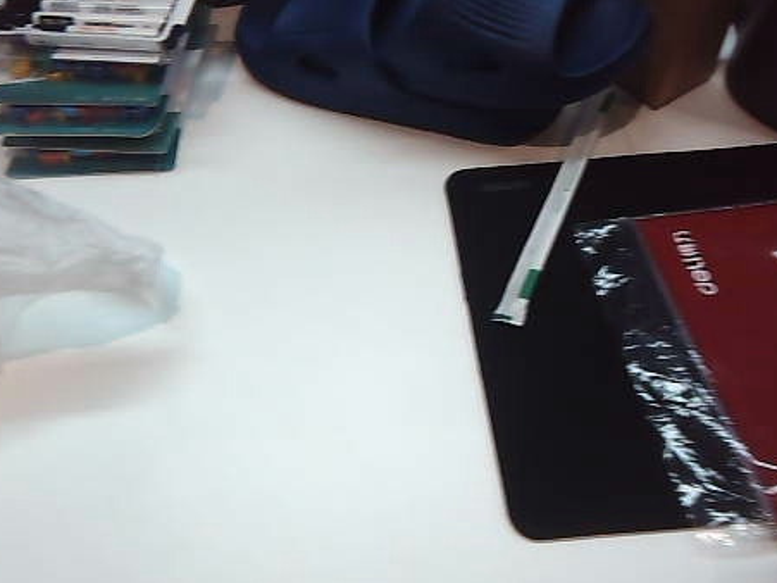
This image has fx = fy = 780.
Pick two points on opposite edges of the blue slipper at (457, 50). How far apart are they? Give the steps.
Real span ~ 31.0 cm
Edge pixels: (240, 50), (638, 50)
Span in the image = 638 - 240 = 398 px
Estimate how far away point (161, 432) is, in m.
0.47
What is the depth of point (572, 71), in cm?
53.5
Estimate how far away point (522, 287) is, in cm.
50.5
